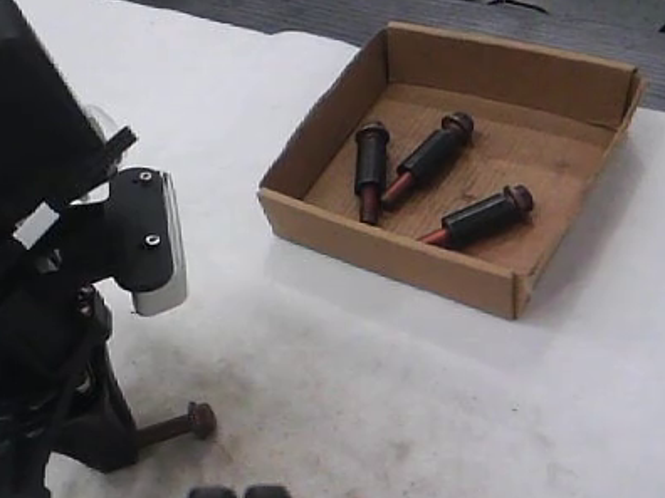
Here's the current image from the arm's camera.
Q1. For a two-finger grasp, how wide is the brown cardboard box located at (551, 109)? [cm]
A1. approximately 16.1 centimeters

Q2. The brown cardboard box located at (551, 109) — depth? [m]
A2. approximately 0.492 meters

